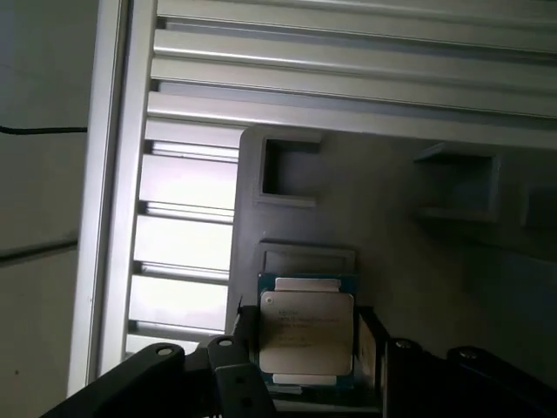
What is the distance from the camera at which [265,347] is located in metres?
0.155

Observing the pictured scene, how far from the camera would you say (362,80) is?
0.711 ft

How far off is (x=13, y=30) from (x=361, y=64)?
130.1 cm

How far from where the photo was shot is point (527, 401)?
0.082m

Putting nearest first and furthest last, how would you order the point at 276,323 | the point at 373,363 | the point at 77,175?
1. the point at 373,363
2. the point at 276,323
3. the point at 77,175

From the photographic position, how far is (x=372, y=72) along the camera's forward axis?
21.7 centimetres

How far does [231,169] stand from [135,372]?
0.147 meters

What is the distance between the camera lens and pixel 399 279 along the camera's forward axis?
0.213 metres

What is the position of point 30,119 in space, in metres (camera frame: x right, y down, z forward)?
(-0.774, -0.291, 1.059)

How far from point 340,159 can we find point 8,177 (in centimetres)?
123.2

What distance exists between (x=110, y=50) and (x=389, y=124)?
18.4 centimetres

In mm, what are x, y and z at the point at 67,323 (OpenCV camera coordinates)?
(-670, 349, 1077)

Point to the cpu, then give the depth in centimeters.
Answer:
(307, 336), 15.5 centimeters

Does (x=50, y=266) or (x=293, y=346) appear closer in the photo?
(x=293, y=346)

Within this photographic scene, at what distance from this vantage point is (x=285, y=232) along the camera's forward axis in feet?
0.699

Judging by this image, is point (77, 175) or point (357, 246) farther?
point (77, 175)

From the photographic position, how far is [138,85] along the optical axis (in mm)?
220

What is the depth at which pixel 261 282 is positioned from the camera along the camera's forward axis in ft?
0.516
